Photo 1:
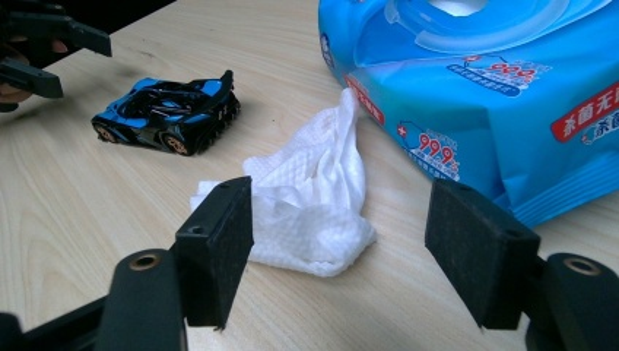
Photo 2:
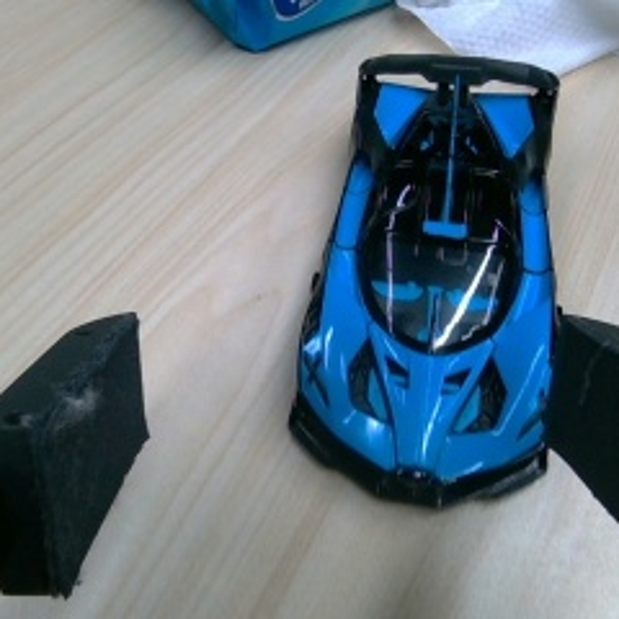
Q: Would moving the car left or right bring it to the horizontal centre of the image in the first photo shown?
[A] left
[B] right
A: [B]
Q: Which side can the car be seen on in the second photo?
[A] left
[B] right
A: [B]
